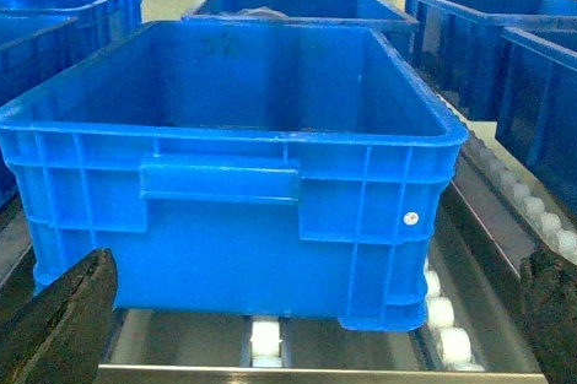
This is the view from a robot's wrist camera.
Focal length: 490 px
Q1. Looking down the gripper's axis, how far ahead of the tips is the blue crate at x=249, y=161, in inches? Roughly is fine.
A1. 8 inches.

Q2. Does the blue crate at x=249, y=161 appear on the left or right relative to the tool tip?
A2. Left.

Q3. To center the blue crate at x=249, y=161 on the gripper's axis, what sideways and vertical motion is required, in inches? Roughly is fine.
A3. 1 inch left, then 4 inches down.

